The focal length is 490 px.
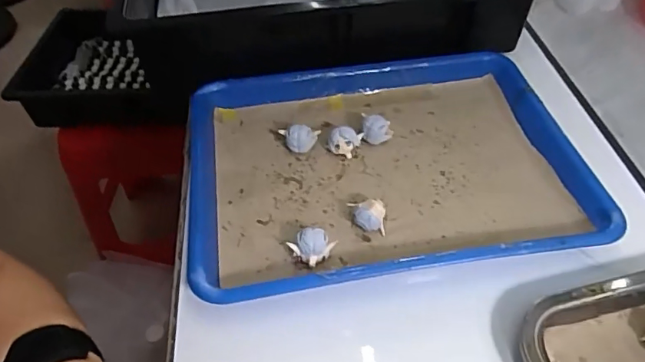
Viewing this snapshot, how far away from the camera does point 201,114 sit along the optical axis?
50.8cm

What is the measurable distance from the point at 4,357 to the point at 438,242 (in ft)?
1.014

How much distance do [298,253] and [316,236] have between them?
0.065 ft

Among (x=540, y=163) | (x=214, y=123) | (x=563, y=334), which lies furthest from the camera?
(x=214, y=123)

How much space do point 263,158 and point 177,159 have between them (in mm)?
715

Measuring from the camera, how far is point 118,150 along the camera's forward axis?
1178mm

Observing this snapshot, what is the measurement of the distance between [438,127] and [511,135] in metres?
0.069

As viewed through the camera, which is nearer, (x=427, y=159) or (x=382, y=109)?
(x=427, y=159)

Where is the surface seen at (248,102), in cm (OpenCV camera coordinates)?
(-8.2, -8.8, 54.6)

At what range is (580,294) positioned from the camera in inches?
13.23

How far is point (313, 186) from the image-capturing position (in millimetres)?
442

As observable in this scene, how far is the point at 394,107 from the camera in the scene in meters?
0.516

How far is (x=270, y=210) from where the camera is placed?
0.425 meters

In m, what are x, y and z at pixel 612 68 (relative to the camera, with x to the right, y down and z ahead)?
(0.326, -0.126, 0.552)

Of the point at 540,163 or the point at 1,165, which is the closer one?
the point at 540,163

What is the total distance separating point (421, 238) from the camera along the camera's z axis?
15.63 inches

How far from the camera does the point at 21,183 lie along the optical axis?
6.245 feet

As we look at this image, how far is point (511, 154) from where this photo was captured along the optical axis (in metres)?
0.448

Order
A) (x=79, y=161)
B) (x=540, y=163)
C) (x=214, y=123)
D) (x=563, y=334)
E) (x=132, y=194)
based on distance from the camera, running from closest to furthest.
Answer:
(x=563, y=334) → (x=540, y=163) → (x=214, y=123) → (x=79, y=161) → (x=132, y=194)

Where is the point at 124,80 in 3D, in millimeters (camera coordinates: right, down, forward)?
(-447, -226, 1106)

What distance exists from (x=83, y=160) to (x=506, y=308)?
3.698 ft

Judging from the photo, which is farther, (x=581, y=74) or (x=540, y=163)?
(x=581, y=74)

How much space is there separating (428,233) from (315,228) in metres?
0.094
